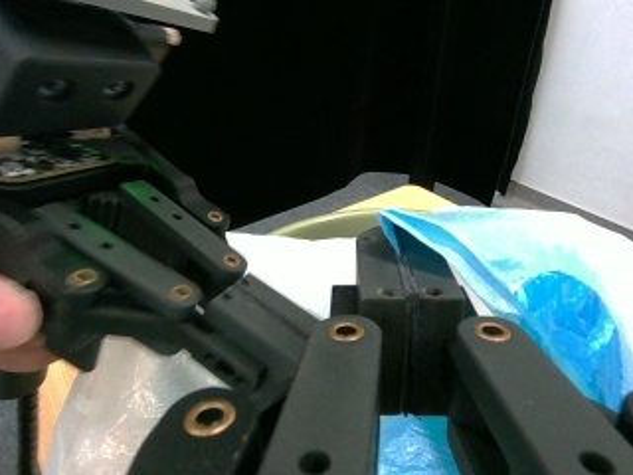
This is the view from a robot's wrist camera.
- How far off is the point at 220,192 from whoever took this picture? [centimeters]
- The camera is 143.9 centimeters from the point at 220,192.
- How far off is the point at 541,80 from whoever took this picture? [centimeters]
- The camera is 172.9 centimeters from the point at 541,80.
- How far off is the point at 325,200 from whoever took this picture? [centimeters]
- The camera is 171.7 centimeters from the point at 325,200.
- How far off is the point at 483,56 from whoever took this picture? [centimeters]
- The camera is 141.4 centimeters from the point at 483,56.
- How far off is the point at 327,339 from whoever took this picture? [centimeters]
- The camera is 6.6 centimeters from the point at 327,339.
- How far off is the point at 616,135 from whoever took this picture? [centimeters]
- The camera is 155.7 centimeters from the point at 616,135.
